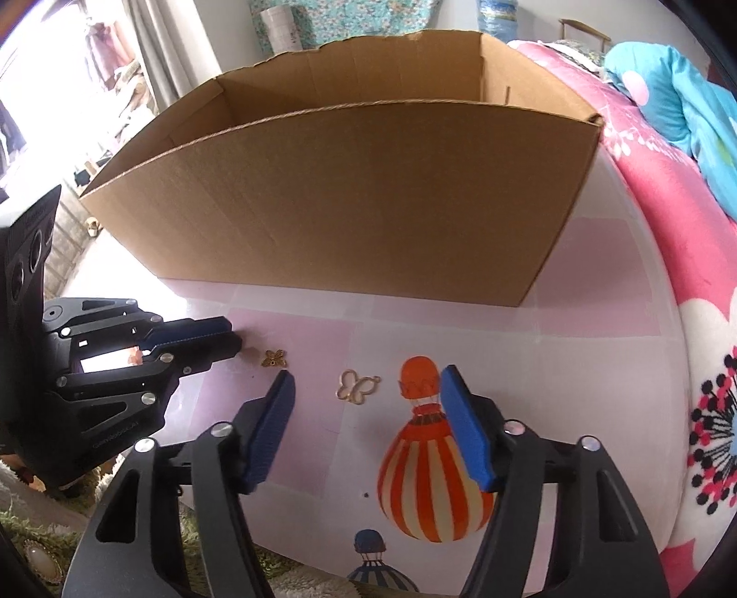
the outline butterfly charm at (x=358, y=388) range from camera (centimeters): 13.6
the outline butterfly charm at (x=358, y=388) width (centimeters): 1.8
